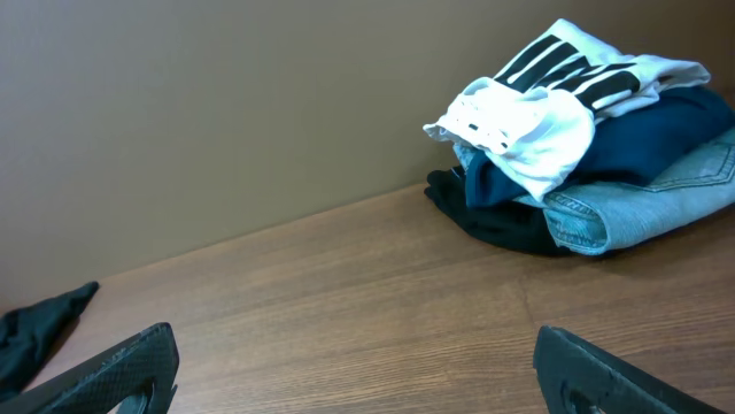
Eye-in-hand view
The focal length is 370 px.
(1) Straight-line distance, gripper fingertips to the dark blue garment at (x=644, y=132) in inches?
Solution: 14.1
